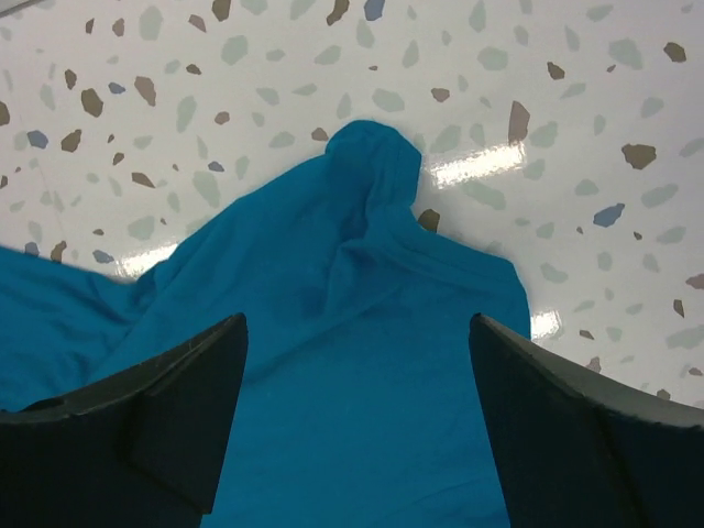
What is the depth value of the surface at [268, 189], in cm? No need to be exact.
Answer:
Somewhere near 27 cm.
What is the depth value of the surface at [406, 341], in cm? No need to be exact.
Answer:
Somewhere near 29 cm.
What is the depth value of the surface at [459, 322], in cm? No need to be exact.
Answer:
Somewhere near 28 cm.
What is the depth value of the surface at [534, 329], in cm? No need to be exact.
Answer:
Somewhere near 28 cm.
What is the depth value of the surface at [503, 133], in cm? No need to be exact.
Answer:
Somewhere near 26 cm.
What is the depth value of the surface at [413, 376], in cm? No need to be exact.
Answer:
Somewhere near 30 cm.
